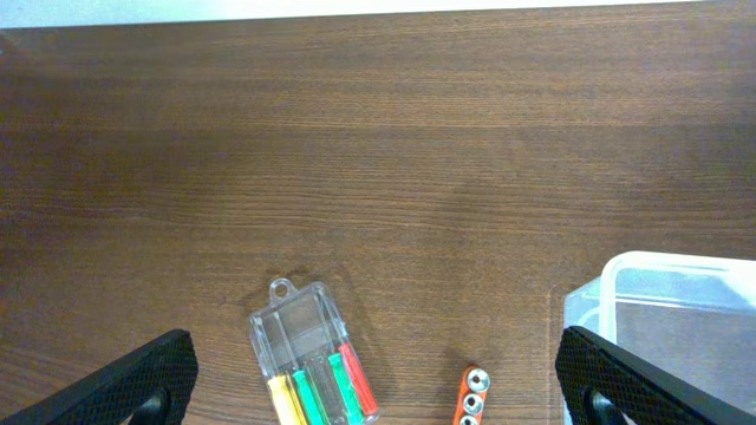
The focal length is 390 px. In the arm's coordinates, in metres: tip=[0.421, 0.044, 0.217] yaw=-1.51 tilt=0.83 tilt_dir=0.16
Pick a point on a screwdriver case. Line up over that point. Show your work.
Screwdriver case: pixel (319, 388)
Spot straight below the gripper: (407, 356)
Error right in the image ≈ -0.069 m
Error up in the image ≈ -0.024 m
Image right, in the arm's axes = (cos(yaw), sin(yaw)) = (cos(-1.51), sin(-1.51)) = (0.061, -0.998)
Image up, in the arm's axes = (-sin(yaw), cos(yaw)) = (0.998, 0.061)
Move = error right × image right + error up × image up = -0.069 × (0.061, -0.998) + (-0.024) × (0.998, 0.061) = (-0.028, 0.067) m
New position = tip + move = (0.421, 0.044) + (-0.028, 0.067) = (0.393, 0.111) m
Length of the move = √((-0.028)² + 0.067²) = 0.073 m
Lined up before the move (within 0.02 m)? 0.073 ≥ 0.02, so no
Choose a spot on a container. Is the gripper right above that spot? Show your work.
Container: pixel (667, 305)
Spot straight below the gripper: (407, 356)
Error right in the image ≈ 0.202 m
Error up in the image ≈ 0.037 m
Image right, in the arm's axes = (cos(yaw), sin(yaw)) = (cos(-1.51), sin(-1.51)) = (0.061, -0.998)
Image up, in the arm's axes = (-sin(yaw), cos(yaw)) = (0.998, 0.061)
Move = error right × image right + error up × image up = 0.202 × (0.061, -0.998) + 0.037 × (0.998, 0.061) = (0.049, -0.199) m
New position = tip + move = (0.421, 0.044) + (0.049, -0.199) = (0.470, -0.155) m
Length of the move = √(0.049² + (-0.199)²) = 0.205 m
Lined up (within 0.02 m)? 0.205 ≥ 0.02, so no
